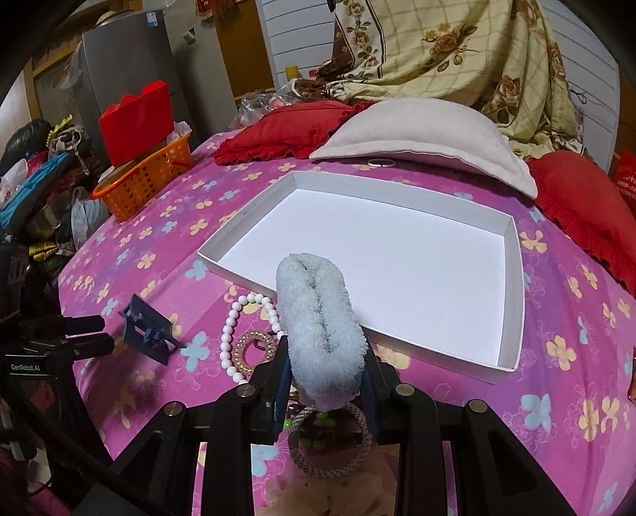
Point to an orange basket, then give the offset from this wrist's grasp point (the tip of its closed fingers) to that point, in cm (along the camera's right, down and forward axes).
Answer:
(148, 182), offset (-44.8, -29.5, 35.3)

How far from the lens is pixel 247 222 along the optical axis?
32.5 centimetres

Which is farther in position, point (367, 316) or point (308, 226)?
point (308, 226)

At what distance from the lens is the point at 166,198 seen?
0.500 metres

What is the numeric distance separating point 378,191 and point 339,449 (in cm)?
30.8

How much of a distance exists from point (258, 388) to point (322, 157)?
18.01 inches

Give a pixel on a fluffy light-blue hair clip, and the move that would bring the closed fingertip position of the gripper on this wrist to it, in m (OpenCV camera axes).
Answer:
(318,329), offset (-0.002, -0.017, -0.029)

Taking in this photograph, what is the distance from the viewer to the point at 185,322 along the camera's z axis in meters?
0.244

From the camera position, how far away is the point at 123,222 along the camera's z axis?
0.482 meters

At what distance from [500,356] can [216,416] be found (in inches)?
8.44

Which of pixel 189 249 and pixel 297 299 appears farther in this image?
pixel 189 249

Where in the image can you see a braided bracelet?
(330, 466)

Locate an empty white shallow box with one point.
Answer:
(513, 293)

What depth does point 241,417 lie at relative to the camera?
0.064 metres

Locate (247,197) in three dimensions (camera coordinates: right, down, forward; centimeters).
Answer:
(-13.0, -14.9, 40.3)

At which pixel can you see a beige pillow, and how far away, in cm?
(421,135), 34.0 cm

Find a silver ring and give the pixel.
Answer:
[381, 162]

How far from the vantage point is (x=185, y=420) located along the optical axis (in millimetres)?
62

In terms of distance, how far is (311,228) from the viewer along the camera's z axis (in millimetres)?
311

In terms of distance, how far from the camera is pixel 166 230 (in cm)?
39.5

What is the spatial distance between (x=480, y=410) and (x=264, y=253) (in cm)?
27.3

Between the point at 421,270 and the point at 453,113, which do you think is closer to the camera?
the point at 421,270

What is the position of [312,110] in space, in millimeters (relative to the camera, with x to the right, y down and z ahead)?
(-20, -420, 493)
